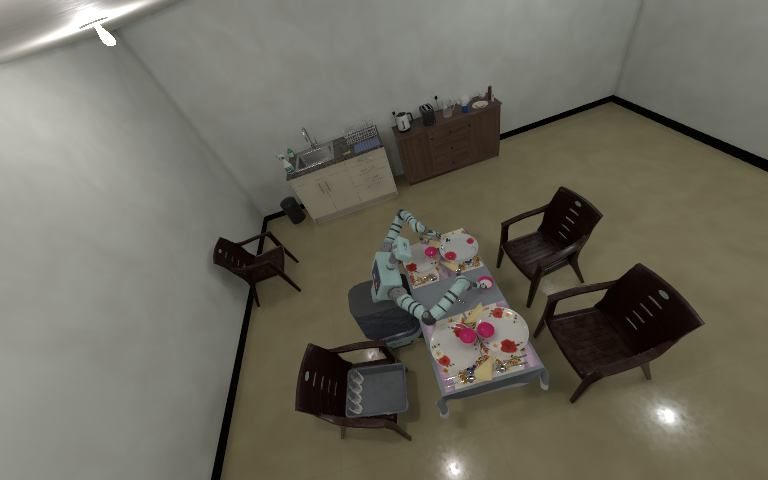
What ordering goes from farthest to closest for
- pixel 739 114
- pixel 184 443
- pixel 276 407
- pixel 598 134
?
1. pixel 598 134
2. pixel 739 114
3. pixel 276 407
4. pixel 184 443

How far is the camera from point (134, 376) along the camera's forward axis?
76.36 inches

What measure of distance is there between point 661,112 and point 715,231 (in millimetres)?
1978

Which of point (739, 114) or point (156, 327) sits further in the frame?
point (739, 114)

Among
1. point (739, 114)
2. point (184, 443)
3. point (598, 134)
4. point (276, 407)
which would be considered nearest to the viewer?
point (184, 443)

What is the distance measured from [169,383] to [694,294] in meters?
4.23

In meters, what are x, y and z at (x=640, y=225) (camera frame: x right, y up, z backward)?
(2.560, 0.145, -2.779)

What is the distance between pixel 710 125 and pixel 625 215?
156.9 cm

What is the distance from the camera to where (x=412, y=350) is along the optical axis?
101.46 inches

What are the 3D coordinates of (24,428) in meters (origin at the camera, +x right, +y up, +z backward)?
(-1.784, -0.936, -1.382)

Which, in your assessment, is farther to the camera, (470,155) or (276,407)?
(470,155)

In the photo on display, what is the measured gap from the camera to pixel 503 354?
166.7 centimetres

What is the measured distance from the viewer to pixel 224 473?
2.33m

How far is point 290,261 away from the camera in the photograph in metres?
3.85

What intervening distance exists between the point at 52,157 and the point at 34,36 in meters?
0.99

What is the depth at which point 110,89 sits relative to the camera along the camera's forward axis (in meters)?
2.51

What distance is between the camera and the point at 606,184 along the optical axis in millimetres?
3234

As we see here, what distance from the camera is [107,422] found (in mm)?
1710

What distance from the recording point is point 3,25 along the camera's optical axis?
83.4 centimetres

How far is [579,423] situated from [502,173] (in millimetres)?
2929

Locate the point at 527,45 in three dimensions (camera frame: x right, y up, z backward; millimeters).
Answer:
(1814, 2459, -3521)

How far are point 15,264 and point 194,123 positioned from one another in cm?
251.3

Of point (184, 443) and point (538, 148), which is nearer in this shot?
point (184, 443)
